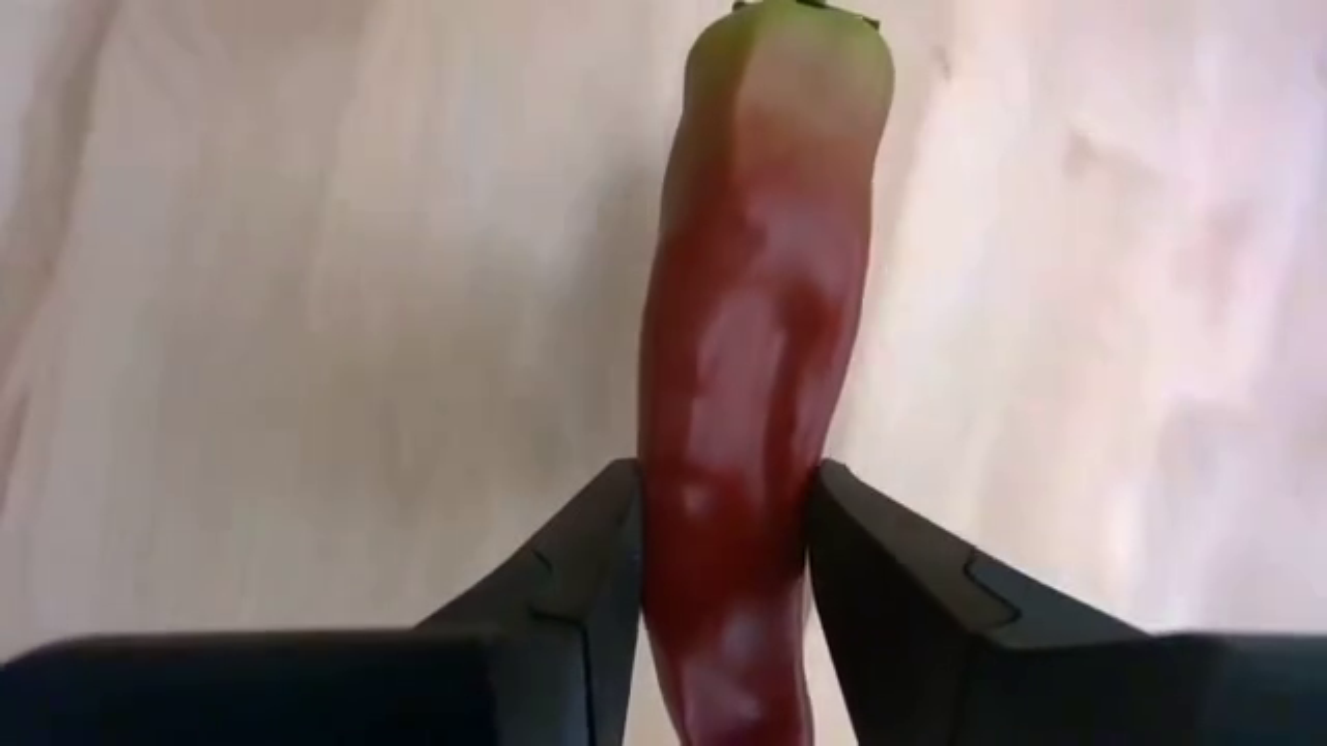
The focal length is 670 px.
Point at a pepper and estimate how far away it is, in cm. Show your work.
Location: (757, 278)
Opposite edges: (642, 360), (839, 385)
Span in pixels = √((839 − 642)² + (385 − 360)²) = 199 px
Physical span ≈ 3.1 cm
Distance from the camera = focal length × physical span ÷ span in pixels = 670 × 3.1 ÷ 199 = 10.4 cm
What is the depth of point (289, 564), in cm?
15.5
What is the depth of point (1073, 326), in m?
0.200
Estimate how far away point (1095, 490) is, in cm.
20.7
